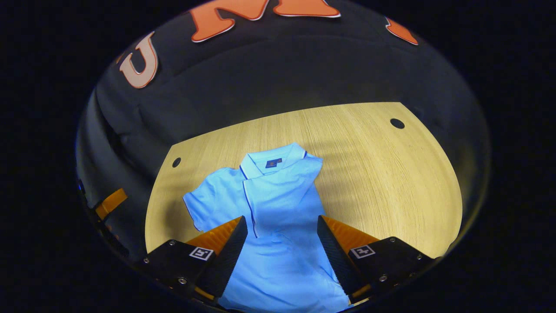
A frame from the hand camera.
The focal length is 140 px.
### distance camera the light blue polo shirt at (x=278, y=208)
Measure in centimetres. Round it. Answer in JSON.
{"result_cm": 26}

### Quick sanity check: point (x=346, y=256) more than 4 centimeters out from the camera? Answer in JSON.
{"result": true}

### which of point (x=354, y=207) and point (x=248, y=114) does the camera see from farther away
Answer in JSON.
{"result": "point (x=248, y=114)"}

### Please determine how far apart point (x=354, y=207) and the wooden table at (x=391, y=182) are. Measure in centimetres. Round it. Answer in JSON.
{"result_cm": 11}

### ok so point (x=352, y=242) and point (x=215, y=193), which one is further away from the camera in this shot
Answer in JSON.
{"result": "point (x=215, y=193)"}

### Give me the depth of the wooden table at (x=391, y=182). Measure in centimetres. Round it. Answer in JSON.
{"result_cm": 23}

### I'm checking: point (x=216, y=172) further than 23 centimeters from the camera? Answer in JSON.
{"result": true}

